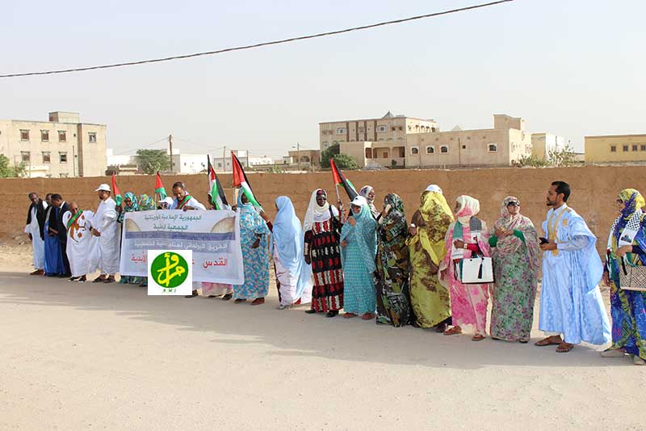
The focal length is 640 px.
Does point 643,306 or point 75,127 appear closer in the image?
point 643,306

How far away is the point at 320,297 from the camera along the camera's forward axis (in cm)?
798

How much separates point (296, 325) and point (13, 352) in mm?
2962

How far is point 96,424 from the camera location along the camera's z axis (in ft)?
14.7

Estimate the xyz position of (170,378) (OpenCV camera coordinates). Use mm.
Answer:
(-1295, 1388, 5465)

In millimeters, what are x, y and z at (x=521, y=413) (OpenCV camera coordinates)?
(1395, 1392, 4520)

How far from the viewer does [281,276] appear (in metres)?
8.42

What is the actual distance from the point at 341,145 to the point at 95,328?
4846 centimetres

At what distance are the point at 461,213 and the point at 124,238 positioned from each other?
5841 millimetres

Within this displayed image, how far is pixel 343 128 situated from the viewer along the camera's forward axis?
77.8m

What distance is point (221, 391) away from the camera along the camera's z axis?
511cm

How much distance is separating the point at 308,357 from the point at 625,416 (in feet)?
9.08

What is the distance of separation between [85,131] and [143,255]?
57.2 metres

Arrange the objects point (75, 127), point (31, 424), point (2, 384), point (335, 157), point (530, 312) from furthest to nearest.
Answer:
point (75, 127)
point (335, 157)
point (530, 312)
point (2, 384)
point (31, 424)

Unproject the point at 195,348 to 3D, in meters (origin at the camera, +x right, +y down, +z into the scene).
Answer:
(-1.28, 1.34, 6.44)

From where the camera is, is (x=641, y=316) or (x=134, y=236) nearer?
(x=641, y=316)

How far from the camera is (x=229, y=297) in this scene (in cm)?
919

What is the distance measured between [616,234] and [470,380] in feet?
6.14

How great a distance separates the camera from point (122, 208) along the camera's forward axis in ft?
35.4

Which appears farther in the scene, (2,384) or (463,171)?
(463,171)

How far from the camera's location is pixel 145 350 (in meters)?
6.41

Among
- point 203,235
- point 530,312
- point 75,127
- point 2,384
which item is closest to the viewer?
point 2,384

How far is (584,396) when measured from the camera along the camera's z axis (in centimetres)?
482
